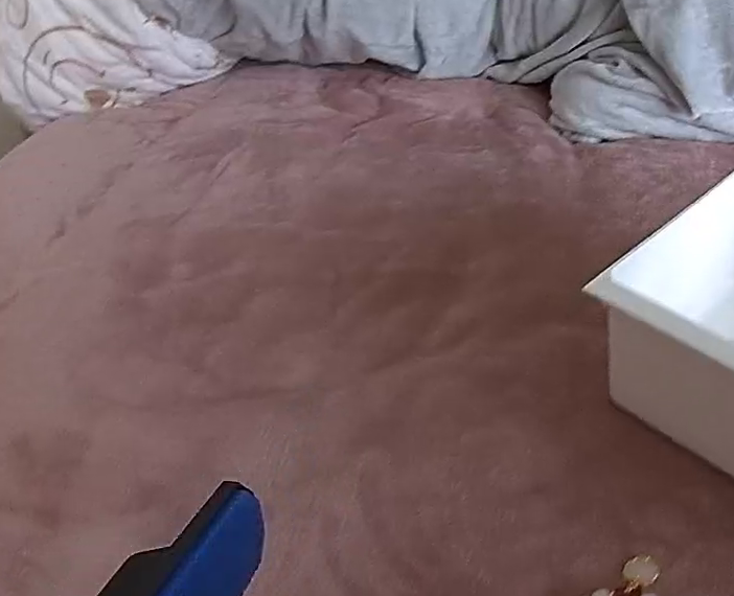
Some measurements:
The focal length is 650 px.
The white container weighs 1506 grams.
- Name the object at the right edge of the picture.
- It is a white, open-topped box or tray.
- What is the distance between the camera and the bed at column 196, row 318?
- 0.492 meters
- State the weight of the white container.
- The white container weighs 1506 grams.
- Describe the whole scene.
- A dusty pink, plush-looking cover is spread across most of the view, with rumpled light grey fabric and a pale patterned cloth along the top. A white open container sits on the right, and a small gold-and-white item is partly visible near the bottom right. A blue and black gripper finger reaches in from the bottom left.
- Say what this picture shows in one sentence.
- The picture shows a pink-covered bed with a white open container on it, grey fabric bunched at the back, and a blue and black gripper tip in the foreground.
